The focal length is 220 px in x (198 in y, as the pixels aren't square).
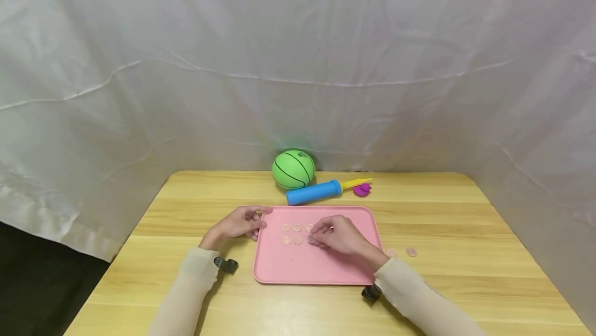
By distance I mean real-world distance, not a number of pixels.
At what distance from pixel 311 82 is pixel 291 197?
35.3 cm

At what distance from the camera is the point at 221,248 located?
1.859 feet

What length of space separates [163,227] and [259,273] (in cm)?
32.4

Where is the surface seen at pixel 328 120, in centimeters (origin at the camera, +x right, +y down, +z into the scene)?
(8.3, -13.6, 58.0)

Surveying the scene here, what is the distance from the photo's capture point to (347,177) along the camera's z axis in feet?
2.41

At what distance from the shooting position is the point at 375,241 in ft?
1.84

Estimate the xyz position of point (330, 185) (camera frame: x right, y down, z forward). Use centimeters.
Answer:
(10.1, 5.8, 67.2)

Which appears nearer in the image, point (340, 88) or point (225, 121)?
point (340, 88)

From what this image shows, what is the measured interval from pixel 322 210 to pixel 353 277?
0.21m

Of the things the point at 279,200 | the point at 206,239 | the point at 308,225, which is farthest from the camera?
the point at 279,200

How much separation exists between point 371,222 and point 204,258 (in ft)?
1.37

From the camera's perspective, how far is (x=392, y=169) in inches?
29.43

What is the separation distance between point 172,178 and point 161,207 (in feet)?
0.40

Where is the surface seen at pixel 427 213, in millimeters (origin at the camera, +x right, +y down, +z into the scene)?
(363, 138, 615)

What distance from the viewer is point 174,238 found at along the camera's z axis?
604 millimetres

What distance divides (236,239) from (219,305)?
15.8cm

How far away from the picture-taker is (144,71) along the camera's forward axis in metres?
0.49

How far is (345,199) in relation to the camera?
677 millimetres

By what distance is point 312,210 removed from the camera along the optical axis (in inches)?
25.72

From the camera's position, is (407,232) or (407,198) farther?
(407,198)

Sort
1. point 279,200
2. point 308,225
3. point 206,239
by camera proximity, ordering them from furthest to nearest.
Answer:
point 279,200, point 308,225, point 206,239

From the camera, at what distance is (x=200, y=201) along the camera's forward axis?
685mm

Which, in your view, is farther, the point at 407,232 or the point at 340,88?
the point at 407,232
